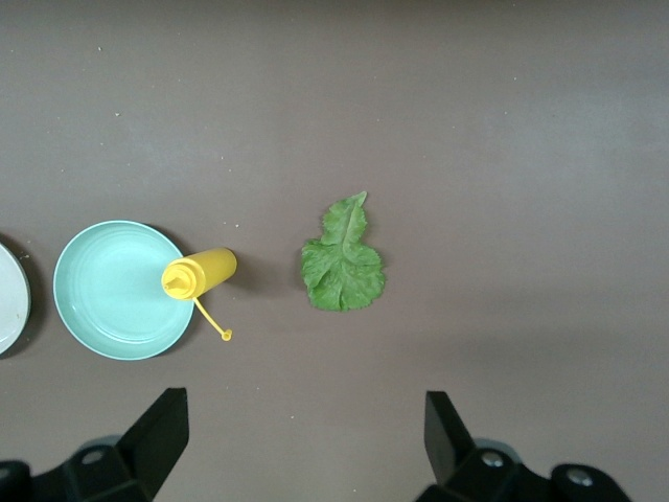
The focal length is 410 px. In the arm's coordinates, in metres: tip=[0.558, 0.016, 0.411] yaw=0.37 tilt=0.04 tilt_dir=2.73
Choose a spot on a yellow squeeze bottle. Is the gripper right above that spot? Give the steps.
Yellow squeeze bottle: at (193, 274)
Going straight down, the gripper lands at: (334, 269)
Gap right in the picture ≈ -0.145 m
Gap up in the picture ≈ 0.014 m
Picture right, in the arm's axes = (cos(yaw), sin(yaw)) = (cos(0.37), sin(0.37)) = (0.932, 0.362)
Picture up, in the arm's axes = (-sin(yaw), cos(yaw)) = (-0.362, 0.932)
Move = gap right × picture right + gap up × picture up = -0.145 × (0.932, 0.362) + 0.014 × (-0.362, 0.932) = (-0.140, -0.039) m
Goal = tip + move = (0.558, 0.016) + (-0.140, -0.039) = (0.418, -0.023) m
Distance to move = √((-0.140)² + (-0.039)²) = 0.145 m
Lined up (within 0.02 m)? 0.145 ≥ 0.02, so no
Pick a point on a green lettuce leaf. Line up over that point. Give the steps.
Green lettuce leaf: at (345, 279)
Going straight down, the gripper lands at: (334, 269)
Gap right in the picture ≈ 0.016 m
Gap up in the picture ≈ -0.015 m
Picture right, in the arm's axes = (cos(yaw), sin(yaw)) = (cos(0.37), sin(0.37)) = (0.932, 0.362)
Picture up, in the arm's axes = (-sin(yaw), cos(yaw)) = (-0.362, 0.932)
Move = gap right × picture right + gap up × picture up = 0.016 × (0.932, 0.362) + (-0.015) × (-0.362, 0.932) = (0.020, -0.008) m
Goal = tip + move = (0.558, 0.016) + (0.020, -0.008) = (0.578, 0.008) m
Distance to move = √(0.020² + (-0.008)²) = 0.022 m
Lined up before moving (within 0.02 m)? 0.022 ≥ 0.02, so no
